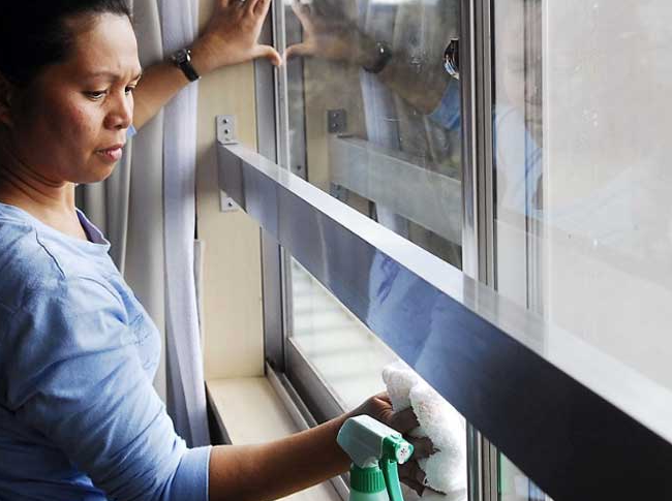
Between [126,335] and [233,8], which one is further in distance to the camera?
[233,8]

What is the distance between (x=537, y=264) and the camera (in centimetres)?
81

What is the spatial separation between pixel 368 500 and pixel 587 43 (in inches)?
17.4

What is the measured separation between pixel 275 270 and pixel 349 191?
0.64m

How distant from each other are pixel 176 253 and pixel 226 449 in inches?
34.3

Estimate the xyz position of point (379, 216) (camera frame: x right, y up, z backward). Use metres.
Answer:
(0.06, 0.05, -1.26)

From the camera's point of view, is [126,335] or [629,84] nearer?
[629,84]

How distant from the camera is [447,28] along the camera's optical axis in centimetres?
96

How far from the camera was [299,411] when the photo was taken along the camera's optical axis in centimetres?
184

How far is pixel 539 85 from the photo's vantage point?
0.78m

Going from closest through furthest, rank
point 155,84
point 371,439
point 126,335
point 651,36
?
point 651,36 < point 371,439 < point 126,335 < point 155,84

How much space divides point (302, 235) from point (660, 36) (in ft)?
2.14

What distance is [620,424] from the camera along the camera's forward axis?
49cm

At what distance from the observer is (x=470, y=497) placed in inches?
36.2

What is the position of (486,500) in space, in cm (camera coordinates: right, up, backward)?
(14, -24, -91)

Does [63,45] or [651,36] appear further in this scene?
[63,45]

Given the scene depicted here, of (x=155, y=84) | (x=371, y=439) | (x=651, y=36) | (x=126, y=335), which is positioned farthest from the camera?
(x=155, y=84)

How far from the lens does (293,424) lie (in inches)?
71.9

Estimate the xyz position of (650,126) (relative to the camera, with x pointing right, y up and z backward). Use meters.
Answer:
(0.21, 0.08, -0.64)

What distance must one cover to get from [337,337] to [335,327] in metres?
0.02

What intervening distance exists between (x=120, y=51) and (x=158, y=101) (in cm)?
68

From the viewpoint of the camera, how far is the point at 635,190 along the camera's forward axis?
66 cm

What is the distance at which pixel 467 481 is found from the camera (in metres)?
0.92
